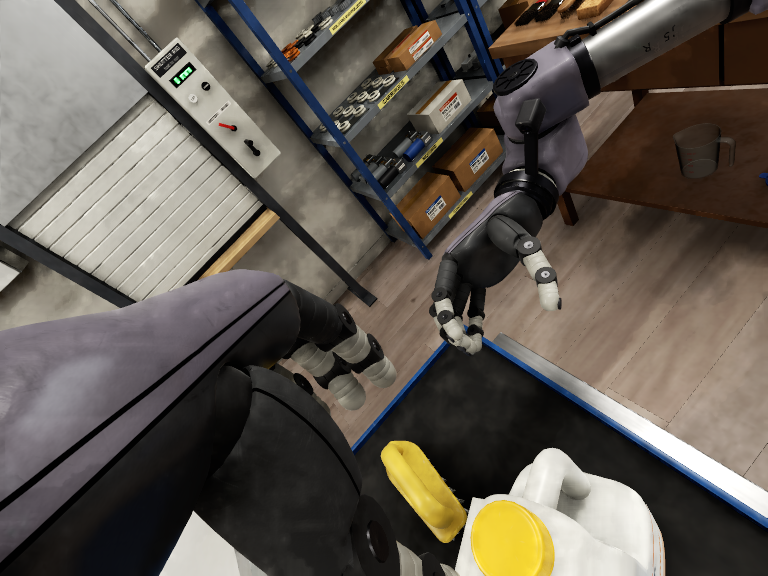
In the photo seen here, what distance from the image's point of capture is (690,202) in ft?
4.280

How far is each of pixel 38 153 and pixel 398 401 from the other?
160.4 centimetres

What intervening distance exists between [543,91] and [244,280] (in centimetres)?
36.3

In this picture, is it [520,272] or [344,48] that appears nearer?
[520,272]

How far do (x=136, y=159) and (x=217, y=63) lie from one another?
1.934 ft

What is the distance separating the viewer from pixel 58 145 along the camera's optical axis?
1.406 meters

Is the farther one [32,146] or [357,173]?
[357,173]

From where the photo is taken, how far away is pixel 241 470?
0.068 metres

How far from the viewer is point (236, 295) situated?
0.307 ft

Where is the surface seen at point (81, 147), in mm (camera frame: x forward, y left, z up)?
(1440, 1130, 525)

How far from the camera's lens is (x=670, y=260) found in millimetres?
1457

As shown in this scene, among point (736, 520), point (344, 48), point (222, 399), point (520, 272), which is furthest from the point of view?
point (344, 48)

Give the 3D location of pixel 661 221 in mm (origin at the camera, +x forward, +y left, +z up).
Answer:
(1572, -1131, 271)

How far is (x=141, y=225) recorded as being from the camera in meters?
1.645

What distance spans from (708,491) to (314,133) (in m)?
2.036

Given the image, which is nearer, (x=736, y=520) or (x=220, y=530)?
(x=220, y=530)

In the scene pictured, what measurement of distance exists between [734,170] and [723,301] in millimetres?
438

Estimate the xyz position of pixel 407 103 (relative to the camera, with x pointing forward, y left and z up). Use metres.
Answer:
(2.292, -0.140, 1.097)

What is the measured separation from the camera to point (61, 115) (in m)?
1.381

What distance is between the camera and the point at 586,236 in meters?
1.732

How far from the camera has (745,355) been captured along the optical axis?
1162 millimetres

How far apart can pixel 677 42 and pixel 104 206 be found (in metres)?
1.848

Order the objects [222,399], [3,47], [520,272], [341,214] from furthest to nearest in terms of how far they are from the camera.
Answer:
1. [341,214]
2. [520,272]
3. [3,47]
4. [222,399]
